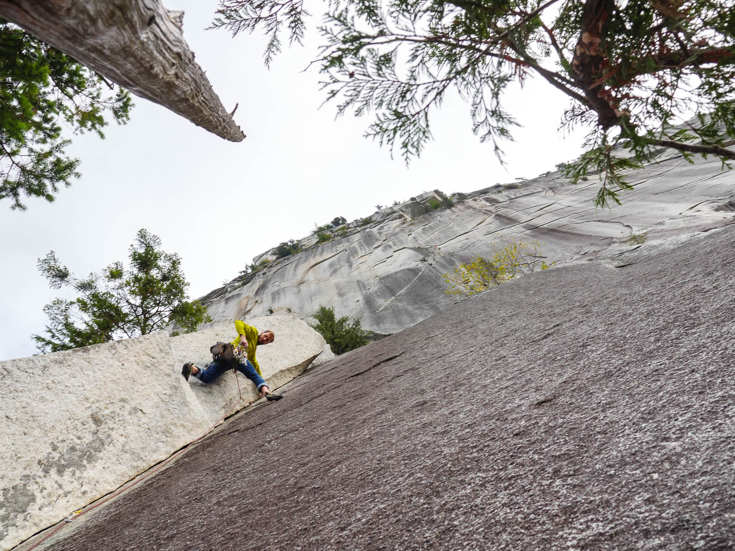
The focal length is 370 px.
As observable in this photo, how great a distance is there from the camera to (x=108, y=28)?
4.23 feet

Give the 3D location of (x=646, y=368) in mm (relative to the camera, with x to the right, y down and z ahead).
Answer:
(1285, 430, 1677)

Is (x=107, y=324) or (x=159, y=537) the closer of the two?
(x=159, y=537)

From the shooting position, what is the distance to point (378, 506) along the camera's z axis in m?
1.38

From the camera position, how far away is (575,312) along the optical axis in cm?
309

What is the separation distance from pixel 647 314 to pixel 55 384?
15.2ft

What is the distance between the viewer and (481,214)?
84.3 ft

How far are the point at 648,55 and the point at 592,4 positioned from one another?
0.71m

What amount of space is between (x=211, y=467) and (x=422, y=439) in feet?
5.74

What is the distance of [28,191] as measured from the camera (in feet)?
18.2

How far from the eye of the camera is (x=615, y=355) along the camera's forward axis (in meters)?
1.96

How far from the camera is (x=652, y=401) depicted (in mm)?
1392

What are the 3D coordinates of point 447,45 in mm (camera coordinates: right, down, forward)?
(876, -2498, 3969)

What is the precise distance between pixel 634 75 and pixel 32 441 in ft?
20.4

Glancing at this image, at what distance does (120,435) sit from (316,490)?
2.70 metres

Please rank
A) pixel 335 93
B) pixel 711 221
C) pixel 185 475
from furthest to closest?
pixel 711 221, pixel 335 93, pixel 185 475

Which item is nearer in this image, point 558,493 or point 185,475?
point 558,493

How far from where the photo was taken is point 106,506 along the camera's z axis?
2.72 metres

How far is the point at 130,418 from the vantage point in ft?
11.5

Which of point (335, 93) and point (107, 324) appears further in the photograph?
point (107, 324)

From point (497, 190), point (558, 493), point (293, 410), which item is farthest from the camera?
point (497, 190)

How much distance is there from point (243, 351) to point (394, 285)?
15.0 metres

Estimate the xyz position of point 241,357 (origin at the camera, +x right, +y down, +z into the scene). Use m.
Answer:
(-1.84, 1.21, 5.35)
